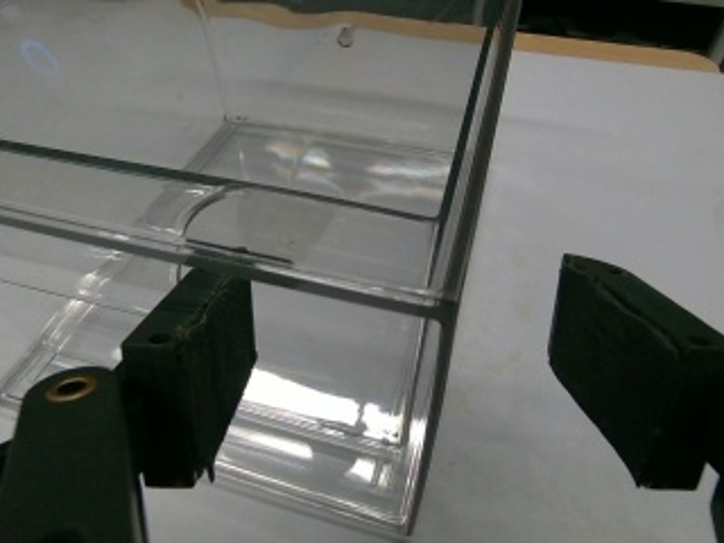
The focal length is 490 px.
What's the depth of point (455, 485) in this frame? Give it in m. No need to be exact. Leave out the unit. 0.15
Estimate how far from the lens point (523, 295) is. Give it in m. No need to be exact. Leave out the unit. 0.20
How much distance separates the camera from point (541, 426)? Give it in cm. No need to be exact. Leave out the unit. 17
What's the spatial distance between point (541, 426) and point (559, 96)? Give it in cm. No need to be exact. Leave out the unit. 23
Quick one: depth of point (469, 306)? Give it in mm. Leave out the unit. 201
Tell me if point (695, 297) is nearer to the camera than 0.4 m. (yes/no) yes
